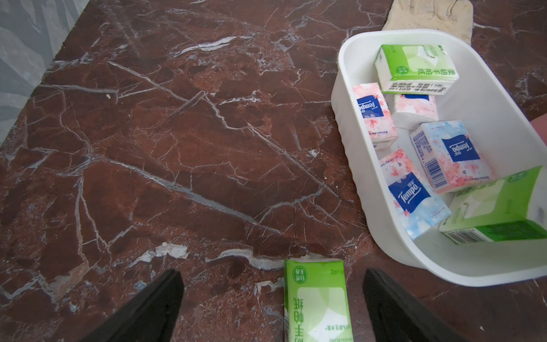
> Is it false or true that the green pack at pixel (498, 210) lies on the side of the green-and-white pack at pixel (318, 321) opposite the left?
true
> If the green-and-white pack at pixel (318, 321) drifted to the right in the image and the green pack at pixel (498, 210) didn't move, would the two get closer horizontally?
yes
> Suppose the photo is turned upside down. Does the green pack at pixel (498, 210) end up nearer the bottom than the green-and-white pack at pixel (318, 321)?
yes
